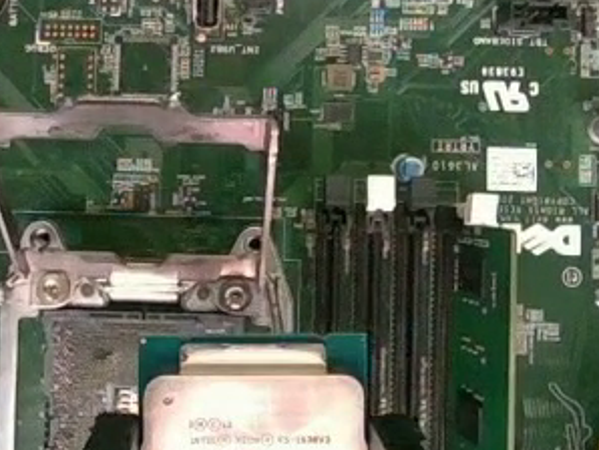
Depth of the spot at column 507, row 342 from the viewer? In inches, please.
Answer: 7 in
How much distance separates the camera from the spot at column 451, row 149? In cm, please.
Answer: 21 cm
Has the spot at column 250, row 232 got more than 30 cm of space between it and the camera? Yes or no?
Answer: No
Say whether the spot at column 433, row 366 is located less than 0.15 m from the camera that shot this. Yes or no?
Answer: No
